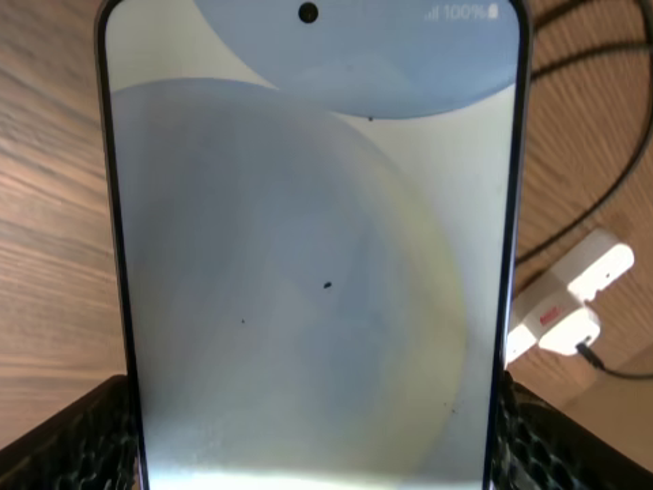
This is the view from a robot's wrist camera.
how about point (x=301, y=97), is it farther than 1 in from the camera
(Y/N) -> Y
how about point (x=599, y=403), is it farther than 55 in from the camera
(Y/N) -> N
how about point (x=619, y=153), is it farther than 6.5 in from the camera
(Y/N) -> Y
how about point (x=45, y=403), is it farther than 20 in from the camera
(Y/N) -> N
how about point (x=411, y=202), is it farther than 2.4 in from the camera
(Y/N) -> Y
